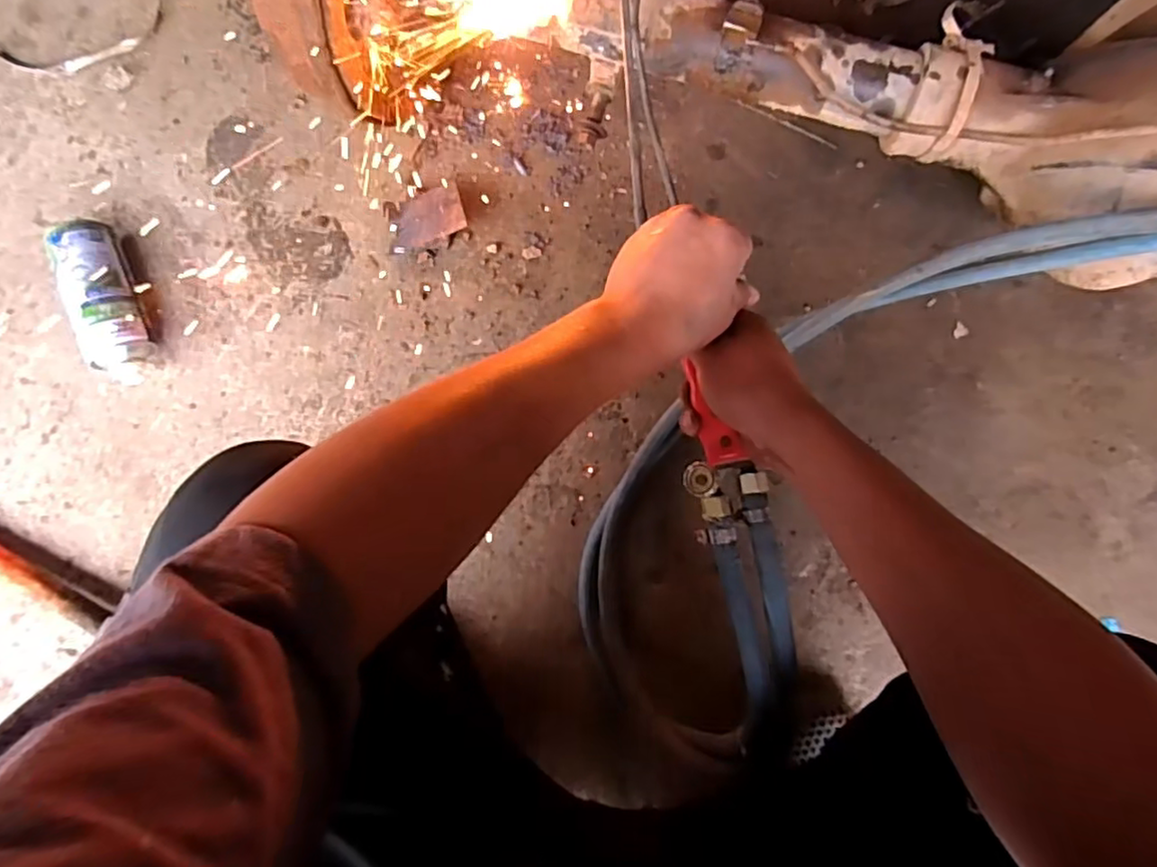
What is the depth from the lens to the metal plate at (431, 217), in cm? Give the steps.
Edge pixels: (396, 223), (467, 223)
Physical size across the view ~ 8.3 cm
Size in the image = 467 - 396 = 71 px
Focal length ~ 630 px
Depth = focal length * physical size / size in the image = 630 * 8.3 / 71 = 73.6 cm
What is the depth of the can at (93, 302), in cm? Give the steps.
Edge pixels: (72, 221), (130, 384)
Physical size across the view ~ 19.5 cm
Size in the image = sqrt((130 - 72)**2 + (384 - 221)**2) = 173 px
Depth = focal length * physical size / size in the image = 630 * 19.5 / 173 = 71.0 cm
